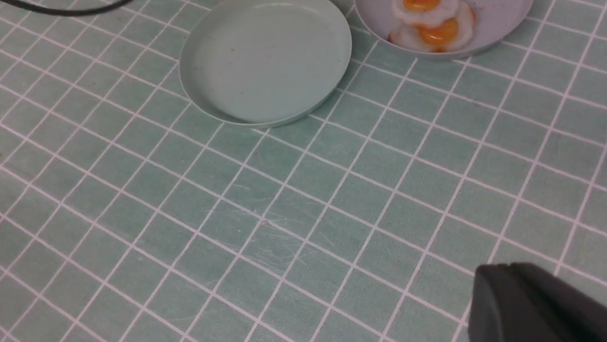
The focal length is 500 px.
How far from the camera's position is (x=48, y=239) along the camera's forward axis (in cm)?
49.2

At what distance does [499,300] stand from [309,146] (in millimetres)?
406

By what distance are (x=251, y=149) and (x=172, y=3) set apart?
9.72 inches

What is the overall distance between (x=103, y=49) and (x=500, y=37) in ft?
1.462

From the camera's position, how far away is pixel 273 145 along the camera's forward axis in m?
0.503

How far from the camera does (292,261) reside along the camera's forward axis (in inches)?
17.32

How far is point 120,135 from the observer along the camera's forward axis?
0.541 m

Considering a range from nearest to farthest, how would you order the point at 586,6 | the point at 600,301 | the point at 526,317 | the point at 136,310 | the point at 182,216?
the point at 526,317 < the point at 600,301 < the point at 136,310 < the point at 182,216 < the point at 586,6

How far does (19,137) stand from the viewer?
563 mm

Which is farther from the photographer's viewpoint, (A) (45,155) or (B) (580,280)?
(A) (45,155)

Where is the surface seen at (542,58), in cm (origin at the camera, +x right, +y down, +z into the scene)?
(23.6, -11.1, 50.1)

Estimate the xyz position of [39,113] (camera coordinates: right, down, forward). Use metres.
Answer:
(-0.298, -0.065, 0.575)

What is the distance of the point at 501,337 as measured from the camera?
86 mm

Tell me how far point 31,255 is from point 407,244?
355 millimetres

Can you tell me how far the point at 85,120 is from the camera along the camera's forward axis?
1.835 feet

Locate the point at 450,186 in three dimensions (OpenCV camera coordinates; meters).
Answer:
(0.132, 0.014, 0.451)

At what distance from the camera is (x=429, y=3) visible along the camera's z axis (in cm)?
52.9

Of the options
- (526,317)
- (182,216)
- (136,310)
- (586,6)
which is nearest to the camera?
(526,317)

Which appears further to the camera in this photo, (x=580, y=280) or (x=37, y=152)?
(x=37, y=152)

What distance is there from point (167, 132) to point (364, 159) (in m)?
0.210

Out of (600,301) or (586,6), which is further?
(586,6)

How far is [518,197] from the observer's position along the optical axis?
0.435 metres

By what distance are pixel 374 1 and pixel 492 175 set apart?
0.245m
